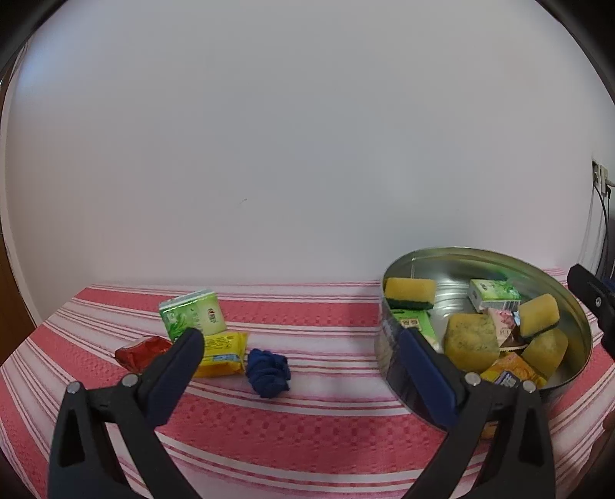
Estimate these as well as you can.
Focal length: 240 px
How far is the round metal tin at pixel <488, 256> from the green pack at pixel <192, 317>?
16.4 inches

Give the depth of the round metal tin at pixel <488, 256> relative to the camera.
11.0 inches

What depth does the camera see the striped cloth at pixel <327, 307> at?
12.7 inches

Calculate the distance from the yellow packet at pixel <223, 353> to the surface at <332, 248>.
8.7 inches

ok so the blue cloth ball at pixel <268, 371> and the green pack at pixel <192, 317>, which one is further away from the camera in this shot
the green pack

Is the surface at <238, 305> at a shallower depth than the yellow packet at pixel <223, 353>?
no

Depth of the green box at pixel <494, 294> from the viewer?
9.5 inches

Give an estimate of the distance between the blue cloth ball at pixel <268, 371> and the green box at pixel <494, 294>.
11.8 inches

